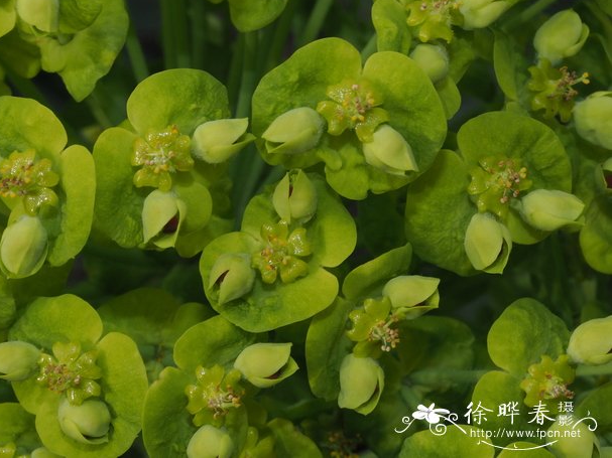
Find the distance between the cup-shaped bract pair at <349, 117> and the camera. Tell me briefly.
Close to 172 millimeters.
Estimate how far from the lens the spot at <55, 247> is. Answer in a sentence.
It's roughly 174 millimeters from the lens.
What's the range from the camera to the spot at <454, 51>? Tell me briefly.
181 millimeters from the camera.
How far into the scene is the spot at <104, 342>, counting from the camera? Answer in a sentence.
I'd say 175 millimeters.
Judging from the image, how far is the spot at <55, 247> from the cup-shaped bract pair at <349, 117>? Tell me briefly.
~35 millimeters
